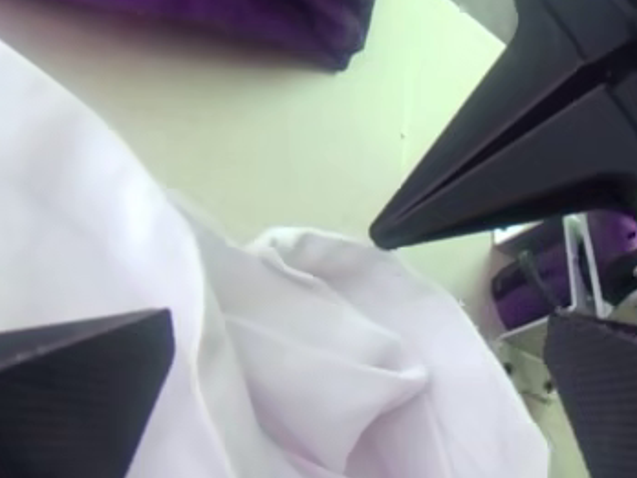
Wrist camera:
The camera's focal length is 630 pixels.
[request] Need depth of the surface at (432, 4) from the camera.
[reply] 0.474 metres.
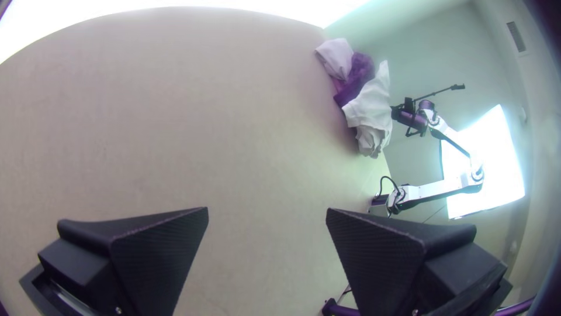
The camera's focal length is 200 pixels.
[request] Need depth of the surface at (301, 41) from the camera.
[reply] 0.533 metres.
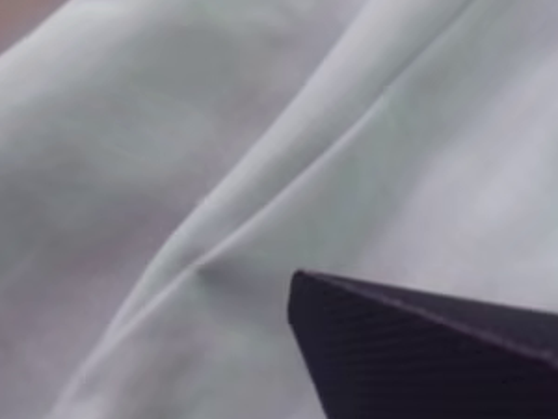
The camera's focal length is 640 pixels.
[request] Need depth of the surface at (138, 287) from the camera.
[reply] 0.141 metres.
